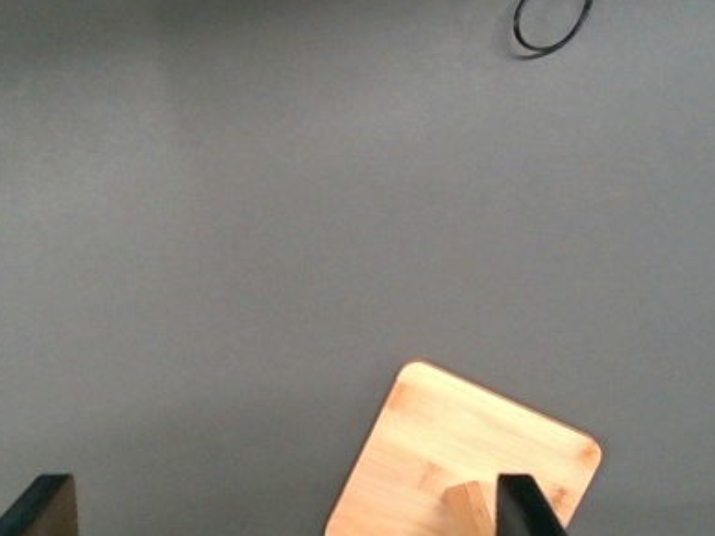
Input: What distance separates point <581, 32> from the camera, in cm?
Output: 51.6
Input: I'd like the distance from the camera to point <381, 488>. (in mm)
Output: 550
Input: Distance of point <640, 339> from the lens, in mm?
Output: 541
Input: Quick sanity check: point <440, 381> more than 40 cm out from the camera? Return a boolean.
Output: True
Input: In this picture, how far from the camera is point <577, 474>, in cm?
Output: 54.8
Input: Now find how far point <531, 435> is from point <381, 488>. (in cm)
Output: 12.0
